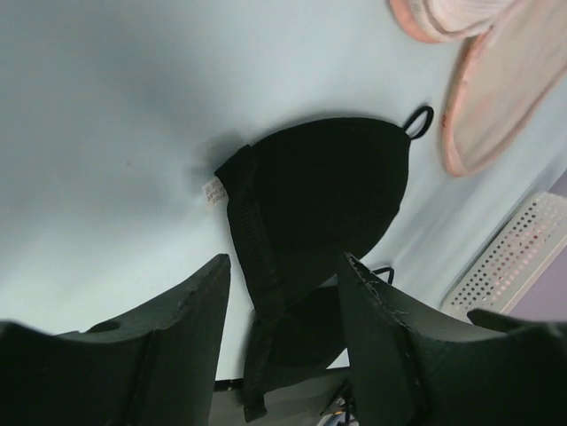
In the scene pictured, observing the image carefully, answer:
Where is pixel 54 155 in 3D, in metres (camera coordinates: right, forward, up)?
(-0.073, 0.114, 0.021)

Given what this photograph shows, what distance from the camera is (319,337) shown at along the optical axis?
0.996 ft

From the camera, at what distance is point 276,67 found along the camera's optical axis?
0.147m

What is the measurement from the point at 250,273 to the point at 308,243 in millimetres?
41

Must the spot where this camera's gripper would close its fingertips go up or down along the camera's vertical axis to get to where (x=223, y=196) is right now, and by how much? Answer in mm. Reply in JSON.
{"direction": "up", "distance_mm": 28}

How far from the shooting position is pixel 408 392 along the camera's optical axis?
0.063 m

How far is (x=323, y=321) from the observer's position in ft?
0.981

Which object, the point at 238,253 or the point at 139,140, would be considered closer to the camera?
the point at 139,140

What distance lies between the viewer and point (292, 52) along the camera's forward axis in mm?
147

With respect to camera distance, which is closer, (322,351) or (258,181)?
(258,181)

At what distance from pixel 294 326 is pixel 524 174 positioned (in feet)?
1.526

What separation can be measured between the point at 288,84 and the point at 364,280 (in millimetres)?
96

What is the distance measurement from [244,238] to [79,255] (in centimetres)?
7.7

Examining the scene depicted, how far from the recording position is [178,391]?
78 millimetres

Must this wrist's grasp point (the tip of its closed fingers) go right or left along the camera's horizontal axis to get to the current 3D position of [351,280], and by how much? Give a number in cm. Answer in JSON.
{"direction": "right", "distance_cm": 2.7}

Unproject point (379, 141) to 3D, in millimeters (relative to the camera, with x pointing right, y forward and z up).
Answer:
(63, 209, 47)

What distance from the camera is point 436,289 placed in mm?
571

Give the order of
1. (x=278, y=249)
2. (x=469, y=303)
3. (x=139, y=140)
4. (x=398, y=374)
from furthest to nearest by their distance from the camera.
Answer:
1. (x=469, y=303)
2. (x=278, y=249)
3. (x=139, y=140)
4. (x=398, y=374)

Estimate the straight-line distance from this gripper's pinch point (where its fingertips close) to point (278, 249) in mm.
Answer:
55

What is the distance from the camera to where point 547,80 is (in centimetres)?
34.5

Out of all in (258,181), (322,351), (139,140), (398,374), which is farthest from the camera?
(322,351)

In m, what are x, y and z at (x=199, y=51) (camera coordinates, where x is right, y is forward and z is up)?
(-0.028, 0.124, 0.060)

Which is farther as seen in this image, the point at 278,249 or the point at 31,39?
the point at 278,249

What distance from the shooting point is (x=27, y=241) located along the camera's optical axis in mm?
125

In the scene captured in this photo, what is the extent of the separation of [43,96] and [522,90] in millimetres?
377

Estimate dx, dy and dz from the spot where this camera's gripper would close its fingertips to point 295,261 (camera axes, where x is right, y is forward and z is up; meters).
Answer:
(0.013, 0.069, -0.010)

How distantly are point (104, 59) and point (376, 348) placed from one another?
0.115 metres
